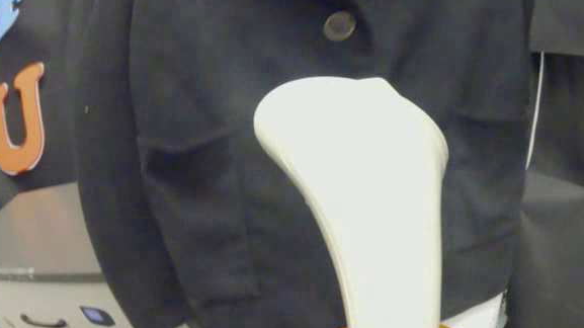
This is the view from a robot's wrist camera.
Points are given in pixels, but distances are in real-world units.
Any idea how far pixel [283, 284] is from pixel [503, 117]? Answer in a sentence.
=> The actual distance between pixel [283, 284] and pixel [503, 117] is close to 0.252 m.
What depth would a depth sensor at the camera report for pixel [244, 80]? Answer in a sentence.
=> From the lens, pixel [244, 80] is about 0.224 m away.
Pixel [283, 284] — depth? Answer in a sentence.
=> In camera coordinates, pixel [283, 284] has a depth of 0.249 m.
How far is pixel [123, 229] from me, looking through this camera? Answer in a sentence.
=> From where the picture was taken, pixel [123, 229] is about 0.254 m away.
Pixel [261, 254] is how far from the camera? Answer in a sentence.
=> Looking through the camera, pixel [261, 254] is about 0.247 m away.
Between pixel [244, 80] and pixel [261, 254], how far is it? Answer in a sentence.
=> The estimated distance from pixel [244, 80] to pixel [261, 254] is 0.148 m.
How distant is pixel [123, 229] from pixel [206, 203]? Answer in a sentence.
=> The actual distance between pixel [206, 203] and pixel [123, 229] is close to 0.092 m.
